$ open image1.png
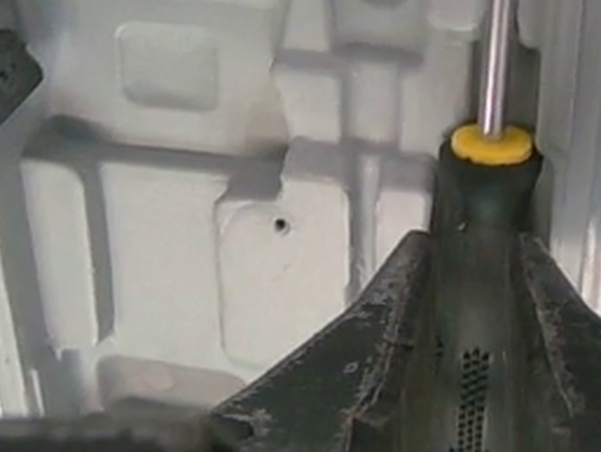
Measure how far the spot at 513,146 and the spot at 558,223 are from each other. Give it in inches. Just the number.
0.6
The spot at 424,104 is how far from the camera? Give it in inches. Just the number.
6.2
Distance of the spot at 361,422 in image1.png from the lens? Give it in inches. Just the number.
3.1
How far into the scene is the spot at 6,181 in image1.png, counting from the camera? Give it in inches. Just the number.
7.6
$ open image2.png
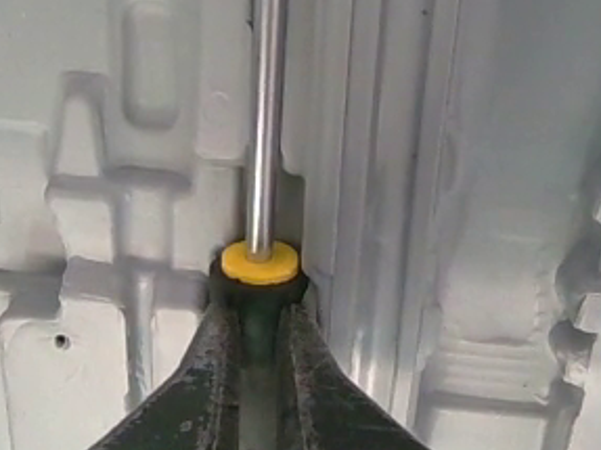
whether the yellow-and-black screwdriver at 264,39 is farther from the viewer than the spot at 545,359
No.
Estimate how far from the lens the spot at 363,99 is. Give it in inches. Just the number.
5.2
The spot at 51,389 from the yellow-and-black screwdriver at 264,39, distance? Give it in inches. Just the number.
3.6
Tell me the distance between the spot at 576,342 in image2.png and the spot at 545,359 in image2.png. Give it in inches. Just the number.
0.3
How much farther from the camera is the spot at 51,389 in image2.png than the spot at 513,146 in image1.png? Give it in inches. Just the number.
0.9
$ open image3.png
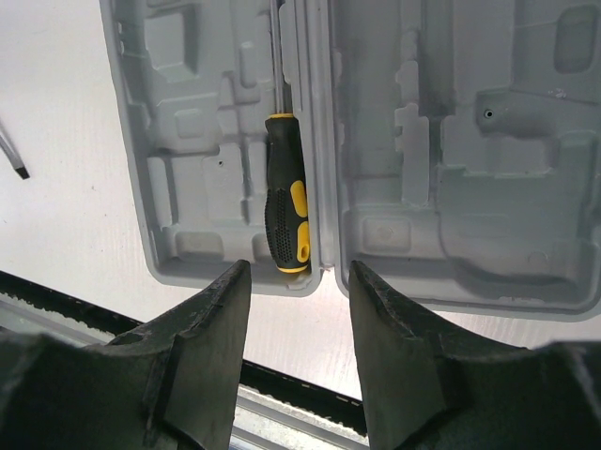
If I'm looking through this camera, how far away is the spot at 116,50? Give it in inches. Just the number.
8.3
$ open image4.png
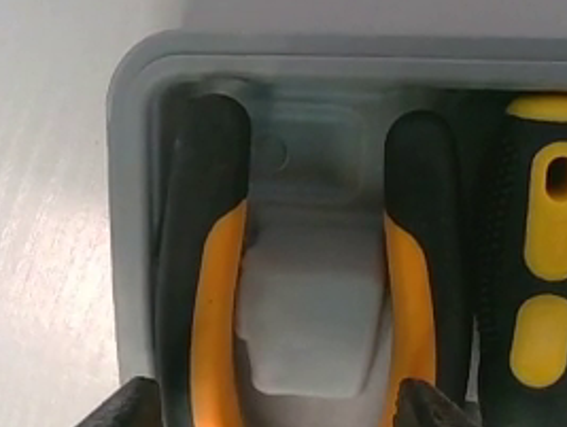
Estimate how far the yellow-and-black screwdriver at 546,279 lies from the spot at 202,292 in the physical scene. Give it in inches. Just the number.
2.3
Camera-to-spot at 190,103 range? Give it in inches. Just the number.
5.7
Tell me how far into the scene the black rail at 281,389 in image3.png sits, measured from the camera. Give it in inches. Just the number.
10.1
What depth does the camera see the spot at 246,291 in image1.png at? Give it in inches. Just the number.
7.6
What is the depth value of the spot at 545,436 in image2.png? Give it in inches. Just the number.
6.6
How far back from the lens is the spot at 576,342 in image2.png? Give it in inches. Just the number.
6.2
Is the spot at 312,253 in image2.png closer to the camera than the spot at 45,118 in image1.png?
Yes.
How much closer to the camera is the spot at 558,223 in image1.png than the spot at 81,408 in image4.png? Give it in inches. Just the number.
1.9
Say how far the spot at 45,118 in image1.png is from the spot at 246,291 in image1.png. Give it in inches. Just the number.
2.1
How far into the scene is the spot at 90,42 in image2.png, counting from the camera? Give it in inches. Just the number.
5.6
